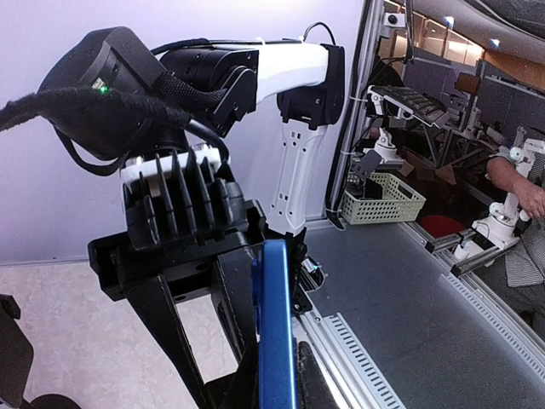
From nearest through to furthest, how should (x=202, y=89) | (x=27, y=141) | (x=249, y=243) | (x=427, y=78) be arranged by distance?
1. (x=249, y=243)
2. (x=202, y=89)
3. (x=27, y=141)
4. (x=427, y=78)

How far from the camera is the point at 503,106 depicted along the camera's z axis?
268.3cm

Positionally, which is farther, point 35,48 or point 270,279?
point 35,48

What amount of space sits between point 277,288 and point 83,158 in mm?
629

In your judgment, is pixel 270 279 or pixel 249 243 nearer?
pixel 270 279

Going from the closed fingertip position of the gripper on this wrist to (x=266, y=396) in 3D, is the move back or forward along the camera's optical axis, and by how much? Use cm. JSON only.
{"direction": "back", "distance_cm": 3.8}

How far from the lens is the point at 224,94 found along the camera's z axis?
20.7cm

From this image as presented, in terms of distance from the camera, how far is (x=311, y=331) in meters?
0.517

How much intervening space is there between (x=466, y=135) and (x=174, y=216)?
3.369 m

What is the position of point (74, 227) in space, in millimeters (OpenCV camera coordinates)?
(-474, 53, 609)

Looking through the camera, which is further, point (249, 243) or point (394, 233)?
point (394, 233)

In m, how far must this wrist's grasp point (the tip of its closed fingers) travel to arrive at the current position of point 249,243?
0.074

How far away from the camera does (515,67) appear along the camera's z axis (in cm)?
305.7

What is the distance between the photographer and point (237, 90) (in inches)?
8.59

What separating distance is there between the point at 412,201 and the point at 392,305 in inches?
16.15

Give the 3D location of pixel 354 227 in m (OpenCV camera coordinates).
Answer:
(0.233, 0.066, 0.844)

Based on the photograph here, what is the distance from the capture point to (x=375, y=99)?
0.707m

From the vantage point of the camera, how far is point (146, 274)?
0.440 ft

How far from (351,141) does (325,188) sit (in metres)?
0.156

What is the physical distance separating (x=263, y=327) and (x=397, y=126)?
86.8 cm

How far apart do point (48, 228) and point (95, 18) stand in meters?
0.483

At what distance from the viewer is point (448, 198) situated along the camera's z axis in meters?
2.893

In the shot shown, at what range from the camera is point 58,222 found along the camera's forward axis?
1.919ft

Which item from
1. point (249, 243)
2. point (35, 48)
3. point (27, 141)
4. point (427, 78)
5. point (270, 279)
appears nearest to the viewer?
point (270, 279)

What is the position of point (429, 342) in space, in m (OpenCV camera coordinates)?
(0.312, 0.274, 0.503)

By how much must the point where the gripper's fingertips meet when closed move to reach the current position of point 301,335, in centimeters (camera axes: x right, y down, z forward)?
(5.0, 18.4, 41.3)

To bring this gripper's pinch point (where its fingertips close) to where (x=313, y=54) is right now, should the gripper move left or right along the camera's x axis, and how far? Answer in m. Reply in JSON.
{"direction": "right", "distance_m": 0.050}
